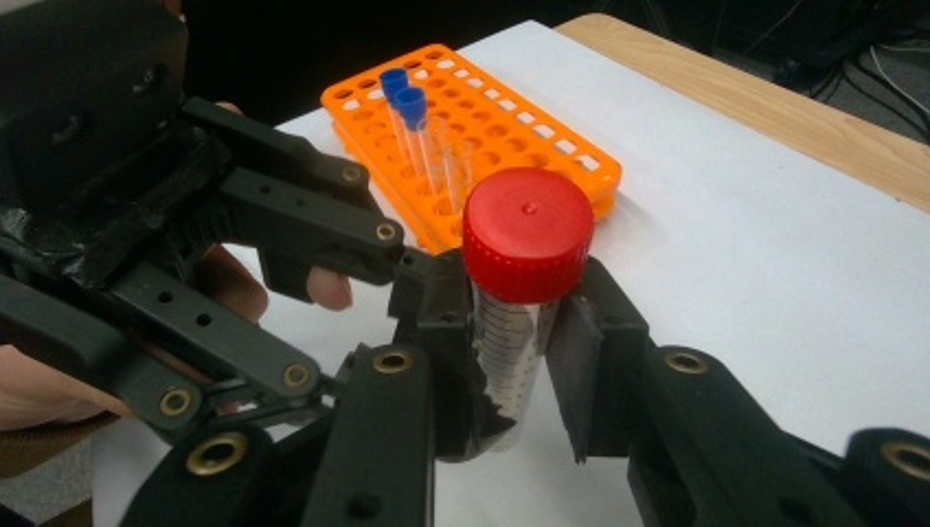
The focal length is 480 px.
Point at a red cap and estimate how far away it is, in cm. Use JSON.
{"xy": [527, 218], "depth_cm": 7.8}
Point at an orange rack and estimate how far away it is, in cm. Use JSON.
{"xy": [514, 135], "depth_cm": 32.9}
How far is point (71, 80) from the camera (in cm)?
9.4
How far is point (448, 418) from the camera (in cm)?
8.3
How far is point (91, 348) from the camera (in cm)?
9.2
